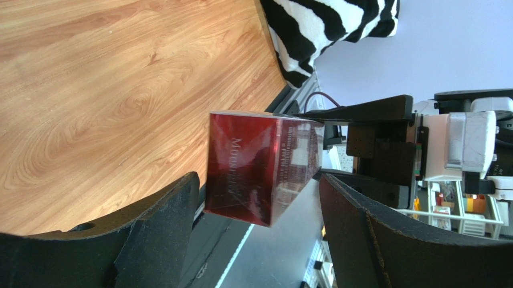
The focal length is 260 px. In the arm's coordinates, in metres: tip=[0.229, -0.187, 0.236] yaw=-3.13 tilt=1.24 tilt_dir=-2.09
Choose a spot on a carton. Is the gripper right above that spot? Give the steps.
Carton: at (259, 168)
Spot straight below the gripper: (82, 172)
Error right in the image ~ -0.022 m, after correcting for the viewing angle (in raw pixels, the point is right of the landing spot)
Error up in the image ~ 0.006 m
Image right, in the arm's axes = (cos(yaw), sin(yaw)) = (cos(-3.13), sin(-3.13)) = (-1.000, -0.012)
Image up, in the arm's axes = (-sin(yaw), cos(yaw)) = (0.012, -1.000)
Move = error right * image right + error up * image up = -0.022 * (-1.000, -0.012) + 0.006 * (0.012, -1.000) = (0.022, -0.006) m
New position = tip + move = (0.229, -0.187) + (0.022, -0.006) = (0.251, -0.193) m
Distance to move = sqrt(0.022**2 + (-0.006)**2) = 0.023 m
Lined up (within 0.02 m)? 0.023 >= 0.02, so no
